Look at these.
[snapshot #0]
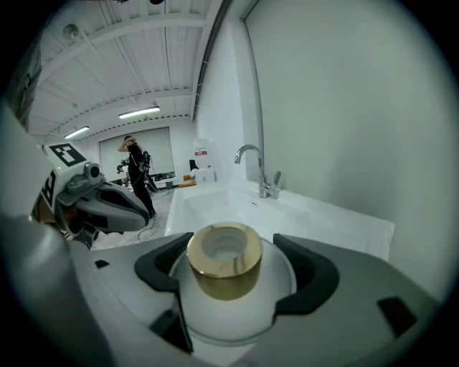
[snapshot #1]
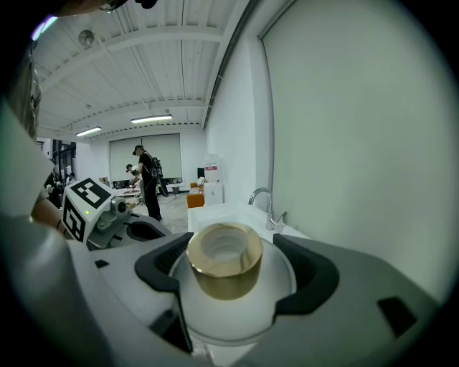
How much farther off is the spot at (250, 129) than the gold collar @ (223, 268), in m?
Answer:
approx. 0.743 m
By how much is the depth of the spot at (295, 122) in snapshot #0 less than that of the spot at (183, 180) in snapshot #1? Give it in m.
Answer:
4.114 m
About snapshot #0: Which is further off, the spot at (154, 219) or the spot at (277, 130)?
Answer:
the spot at (154, 219)
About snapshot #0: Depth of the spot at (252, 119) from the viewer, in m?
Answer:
approx. 0.705 m
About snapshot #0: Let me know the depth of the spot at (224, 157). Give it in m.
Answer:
approx. 1.210 m
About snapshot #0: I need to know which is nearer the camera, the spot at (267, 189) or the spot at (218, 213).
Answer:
the spot at (267, 189)
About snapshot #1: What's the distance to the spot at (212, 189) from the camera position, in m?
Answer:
approx. 1.788 m
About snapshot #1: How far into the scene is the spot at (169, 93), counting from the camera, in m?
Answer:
approx. 1.929 m
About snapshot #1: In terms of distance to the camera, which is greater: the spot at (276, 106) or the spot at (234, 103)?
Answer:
the spot at (234, 103)
